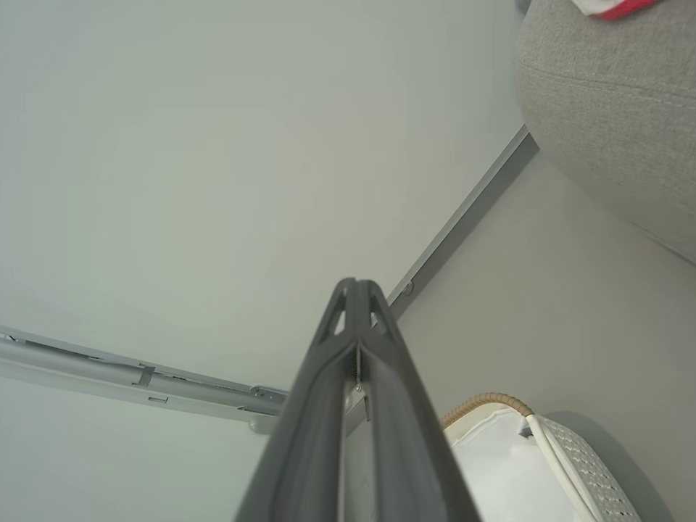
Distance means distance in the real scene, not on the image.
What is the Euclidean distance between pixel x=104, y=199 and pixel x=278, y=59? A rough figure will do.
I'd say 36 centimeters.

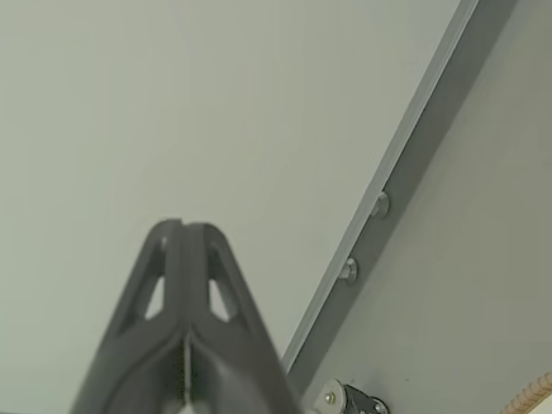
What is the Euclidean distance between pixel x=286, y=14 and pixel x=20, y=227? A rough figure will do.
I'd say 38 centimeters.

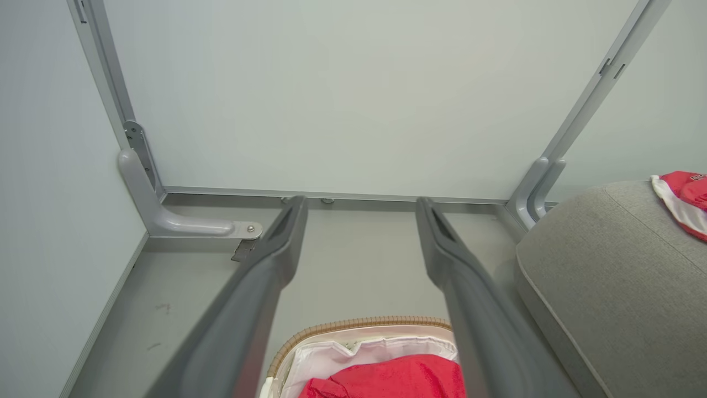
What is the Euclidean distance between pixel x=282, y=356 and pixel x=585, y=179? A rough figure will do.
I'd say 97 centimeters.

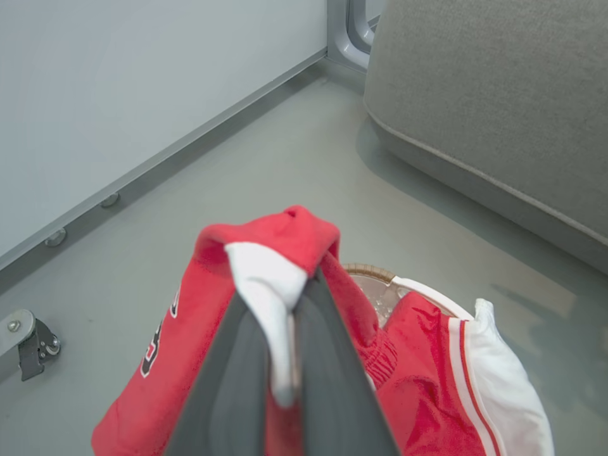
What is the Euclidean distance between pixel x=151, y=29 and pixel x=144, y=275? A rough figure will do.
I'd say 36 centimeters.

